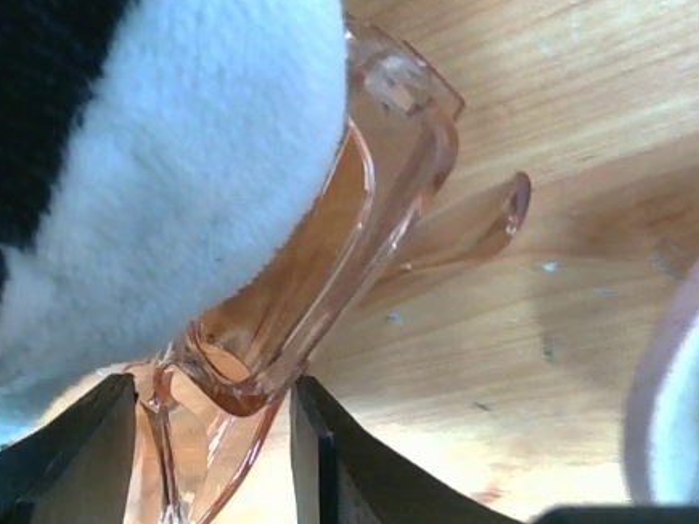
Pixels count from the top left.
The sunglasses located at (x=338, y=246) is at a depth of 0.13m.
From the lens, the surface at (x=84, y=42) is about 0.06m away.
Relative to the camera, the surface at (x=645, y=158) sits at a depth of 0.12m.
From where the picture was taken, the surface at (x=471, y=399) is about 0.14m away.
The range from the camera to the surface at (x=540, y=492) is 0.15m.
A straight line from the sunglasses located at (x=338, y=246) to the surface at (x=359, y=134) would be 0.02m long.
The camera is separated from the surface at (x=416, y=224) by 0.13m.
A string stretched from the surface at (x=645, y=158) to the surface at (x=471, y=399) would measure 0.06m.
